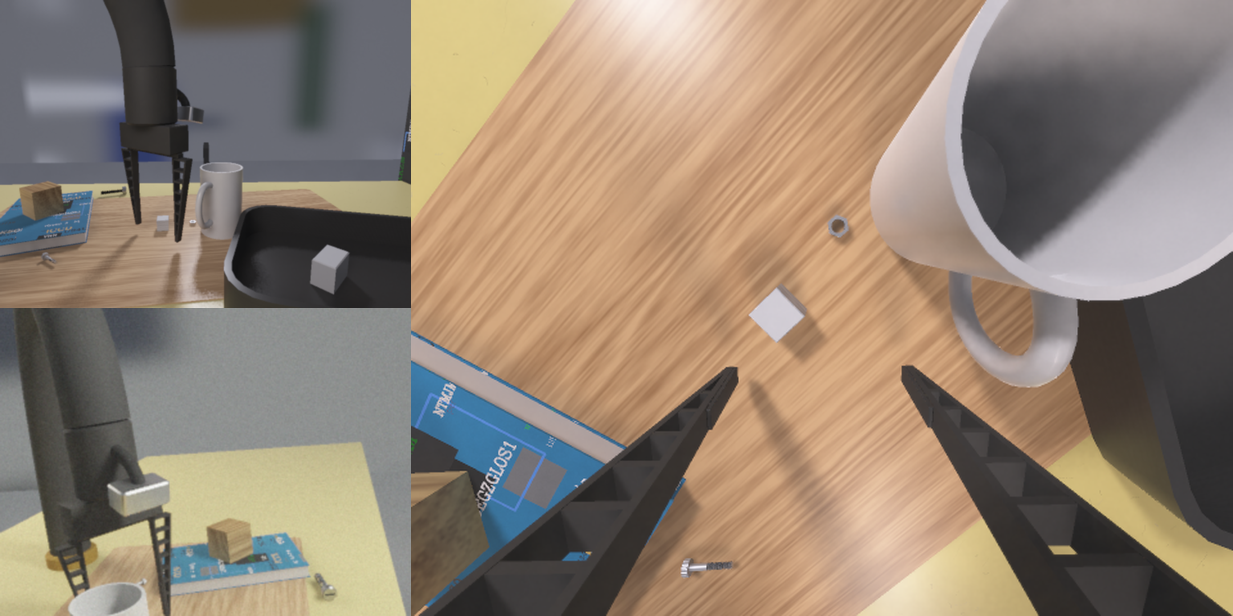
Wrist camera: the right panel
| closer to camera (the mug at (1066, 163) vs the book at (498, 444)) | mug |
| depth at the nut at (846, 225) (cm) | 16.6 |
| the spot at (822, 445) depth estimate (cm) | 19.5 |
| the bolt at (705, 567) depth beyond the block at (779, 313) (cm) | 4.5 |
